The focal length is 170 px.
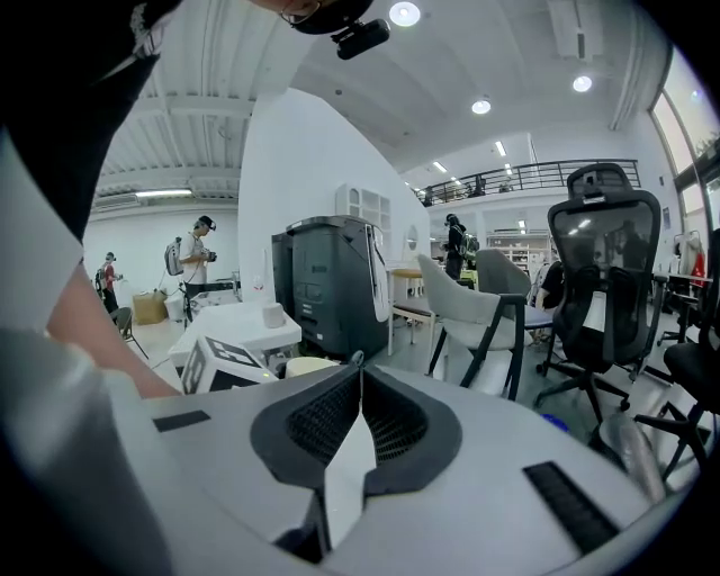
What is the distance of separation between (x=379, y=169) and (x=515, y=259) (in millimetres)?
5040

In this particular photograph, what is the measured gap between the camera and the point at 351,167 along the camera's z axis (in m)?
2.565

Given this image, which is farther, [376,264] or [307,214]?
[307,214]

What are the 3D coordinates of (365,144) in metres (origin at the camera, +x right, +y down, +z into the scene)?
(0.097, -2.697, 2.764)

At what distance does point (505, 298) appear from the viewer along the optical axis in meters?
0.486

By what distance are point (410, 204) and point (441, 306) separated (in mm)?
3672

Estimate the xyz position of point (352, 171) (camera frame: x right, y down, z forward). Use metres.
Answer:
(-0.124, -1.901, 2.583)

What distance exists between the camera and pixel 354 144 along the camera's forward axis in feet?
8.534

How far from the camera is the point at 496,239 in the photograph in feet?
15.510

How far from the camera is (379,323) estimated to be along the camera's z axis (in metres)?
1.293

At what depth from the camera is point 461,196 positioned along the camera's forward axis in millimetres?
4965

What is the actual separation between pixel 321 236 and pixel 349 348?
736 millimetres

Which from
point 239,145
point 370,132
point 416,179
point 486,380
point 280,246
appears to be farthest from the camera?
point 416,179

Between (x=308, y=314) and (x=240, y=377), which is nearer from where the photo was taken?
(x=240, y=377)

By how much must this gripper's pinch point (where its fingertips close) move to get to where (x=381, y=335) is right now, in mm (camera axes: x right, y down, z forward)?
(180, 358, 1206)

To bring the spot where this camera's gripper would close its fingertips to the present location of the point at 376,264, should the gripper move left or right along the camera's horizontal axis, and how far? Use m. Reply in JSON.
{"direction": "right", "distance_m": 0.128}

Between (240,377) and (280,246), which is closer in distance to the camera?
(240,377)

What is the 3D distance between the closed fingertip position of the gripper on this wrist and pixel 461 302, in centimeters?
59.7

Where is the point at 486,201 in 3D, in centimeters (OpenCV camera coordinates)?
(373.3, -242.3, 408.1)

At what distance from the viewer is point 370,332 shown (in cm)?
121.3

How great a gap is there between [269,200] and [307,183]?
44.92 inches

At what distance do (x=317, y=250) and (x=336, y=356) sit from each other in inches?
27.56

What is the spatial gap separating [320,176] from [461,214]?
472.1 cm

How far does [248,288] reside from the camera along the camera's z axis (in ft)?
3.778

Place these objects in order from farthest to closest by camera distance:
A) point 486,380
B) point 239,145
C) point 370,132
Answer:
point 370,132, point 239,145, point 486,380

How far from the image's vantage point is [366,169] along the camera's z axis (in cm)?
278.5

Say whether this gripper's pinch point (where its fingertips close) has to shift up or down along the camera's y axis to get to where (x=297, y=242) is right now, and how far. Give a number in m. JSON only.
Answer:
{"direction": "up", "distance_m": 0.360}
